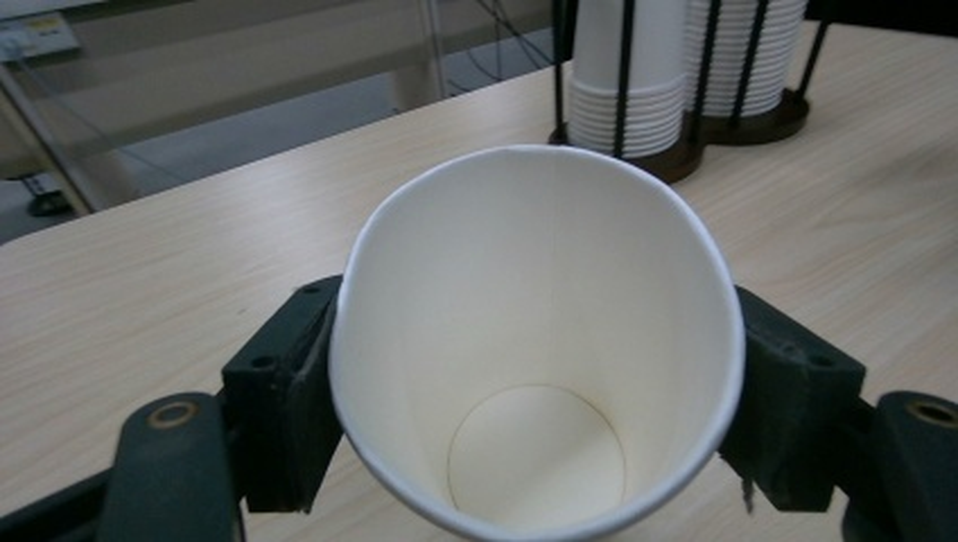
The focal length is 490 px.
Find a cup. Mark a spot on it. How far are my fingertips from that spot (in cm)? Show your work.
Where the fingertips would meet: pixel (521, 304), depth ≈ 11.4 cm
Cup: pixel (536, 353), depth ≈ 13.5 cm
Forward = object depth − fingertip depth = 13.5 − 11.4 = 2.1 cm
Right of the fingertips ≈ 0.6 cm
Down from the fingertips ≈ 1.5 cm
Straight-line distance = √(forward² + right² + down²) = √(2.1² + 0.6² + 1.5²) = 2.6 cm
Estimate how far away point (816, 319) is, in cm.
21.3
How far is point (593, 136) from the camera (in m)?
0.320
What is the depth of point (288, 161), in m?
0.401
